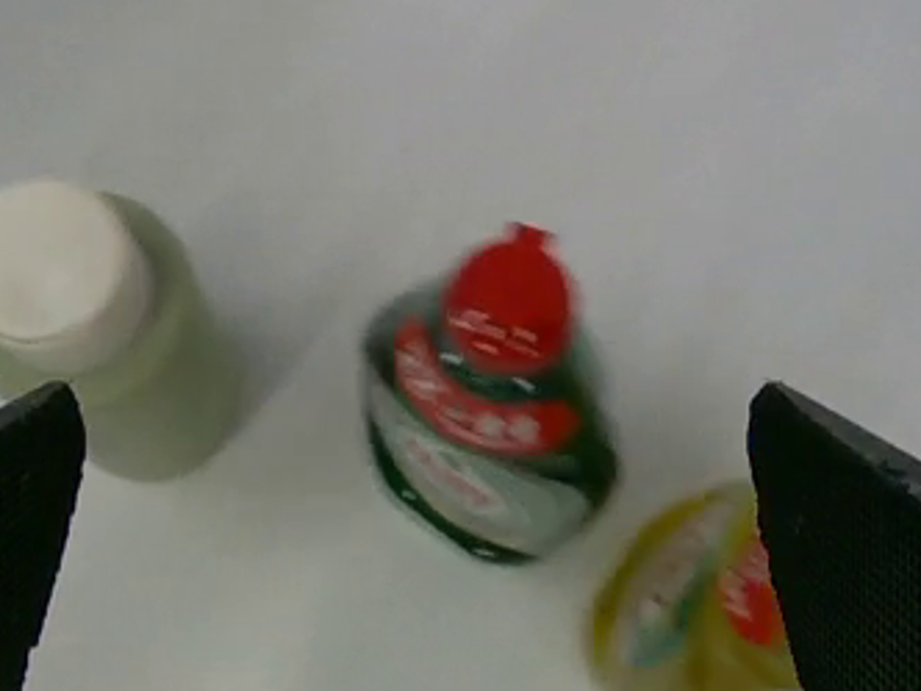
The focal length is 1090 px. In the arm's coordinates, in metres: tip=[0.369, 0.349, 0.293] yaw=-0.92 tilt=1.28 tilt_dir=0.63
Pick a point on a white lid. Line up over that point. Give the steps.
White lid: at (54, 278)
Going straight down, the gripper lands at: (373, 606)
Error right in the image ≈ -0.087 m
Error up in the image ≈ 0.066 m
Image right, in the arm's axes = (cos(yaw), sin(yaw)) = (cos(-0.92), sin(-0.92)) = (0.606, -0.796)
Image up, in the arm's axes = (-sin(yaw), cos(yaw)) = (0.796, 0.606)
Move = error right × image right + error up × image up = -0.087 × (0.606, -0.796) + 0.066 × (0.796, 0.606) = (0.000, 0.109) m
Goal = tip + move = (0.369, 0.349) + (0.000, 0.109) = (0.369, 0.458) m
Distance to move = √(0.000² + 0.109²) = 0.109 m
Lined up already (within 0.02 m)? 0.109 ≥ 0.02, so no
